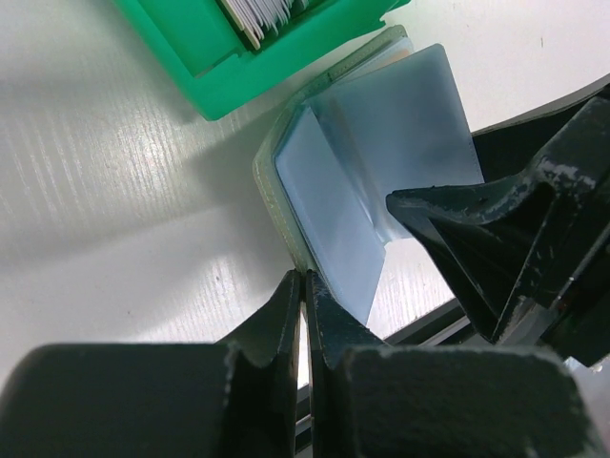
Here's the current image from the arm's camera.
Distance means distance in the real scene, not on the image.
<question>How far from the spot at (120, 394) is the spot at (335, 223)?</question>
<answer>13.2 centimetres</answer>
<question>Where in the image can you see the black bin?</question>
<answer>not visible</answer>
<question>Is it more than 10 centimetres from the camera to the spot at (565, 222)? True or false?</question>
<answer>false</answer>
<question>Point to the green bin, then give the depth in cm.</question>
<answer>(205, 57), 12.0 centimetres</answer>
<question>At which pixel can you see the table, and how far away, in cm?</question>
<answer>(96, 191), 14.4 centimetres</answer>
